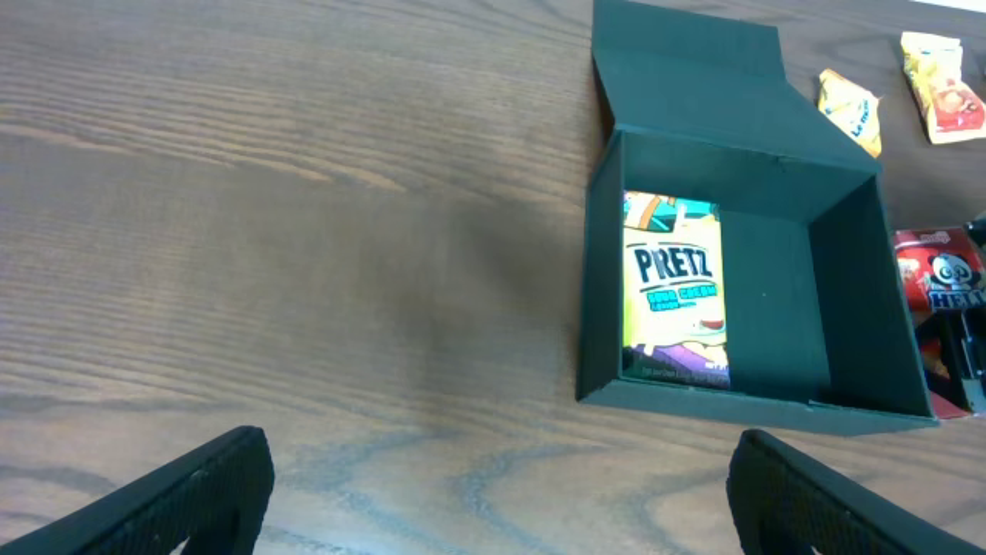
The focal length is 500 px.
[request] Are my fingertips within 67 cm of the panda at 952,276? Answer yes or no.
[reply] yes
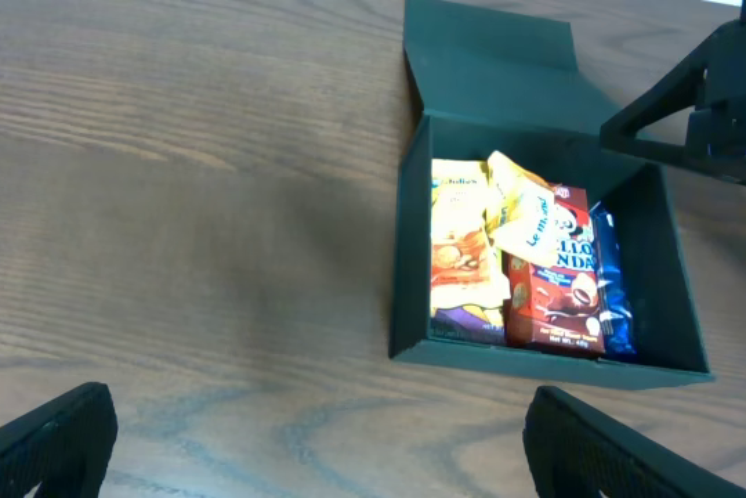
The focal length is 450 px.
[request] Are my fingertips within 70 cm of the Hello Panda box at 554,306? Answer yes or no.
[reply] yes
